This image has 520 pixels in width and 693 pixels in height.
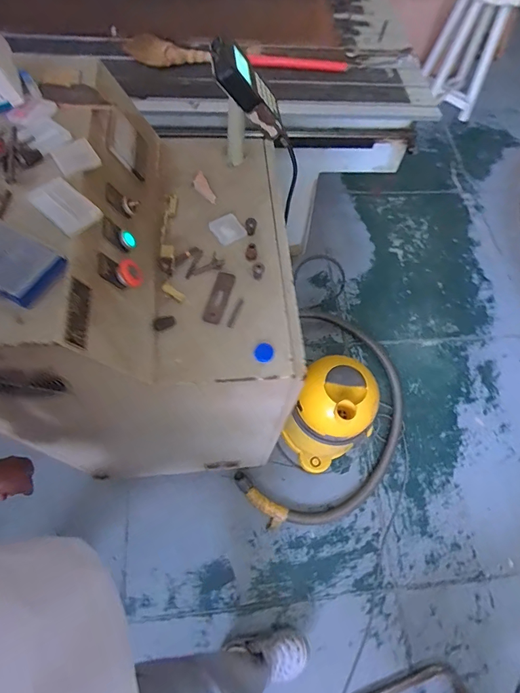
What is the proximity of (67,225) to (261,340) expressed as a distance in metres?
0.314

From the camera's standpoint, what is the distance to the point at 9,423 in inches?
26.58

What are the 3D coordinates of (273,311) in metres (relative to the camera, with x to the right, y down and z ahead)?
(0.022, -0.058, 0.655)

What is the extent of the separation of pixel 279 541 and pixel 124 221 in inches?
45.67

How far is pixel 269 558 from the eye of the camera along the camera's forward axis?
132.2 centimetres

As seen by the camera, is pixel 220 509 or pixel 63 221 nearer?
pixel 63 221

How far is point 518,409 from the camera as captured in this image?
1.632 meters

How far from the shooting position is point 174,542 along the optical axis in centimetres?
131.4

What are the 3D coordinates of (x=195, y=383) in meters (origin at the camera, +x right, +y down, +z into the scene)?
(-0.099, 0.057, 0.604)

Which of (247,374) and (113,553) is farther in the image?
(113,553)

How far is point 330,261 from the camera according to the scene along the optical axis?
74.70 inches

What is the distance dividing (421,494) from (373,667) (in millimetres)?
567

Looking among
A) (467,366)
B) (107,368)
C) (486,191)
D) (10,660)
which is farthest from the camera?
(486,191)

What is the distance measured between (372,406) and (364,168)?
887 mm

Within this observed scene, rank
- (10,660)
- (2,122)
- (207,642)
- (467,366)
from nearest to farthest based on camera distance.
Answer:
(10,660) < (2,122) < (207,642) < (467,366)

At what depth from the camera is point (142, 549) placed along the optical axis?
1297mm

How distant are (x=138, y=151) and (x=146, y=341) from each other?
351 millimetres

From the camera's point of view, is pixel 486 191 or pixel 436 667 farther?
pixel 486 191

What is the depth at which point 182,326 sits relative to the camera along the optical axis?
25.20 inches

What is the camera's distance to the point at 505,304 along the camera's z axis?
1.866 metres

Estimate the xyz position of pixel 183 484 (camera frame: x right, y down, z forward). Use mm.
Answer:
(-263, 478, 1363)

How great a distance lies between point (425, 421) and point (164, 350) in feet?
4.231

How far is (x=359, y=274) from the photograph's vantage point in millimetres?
1906
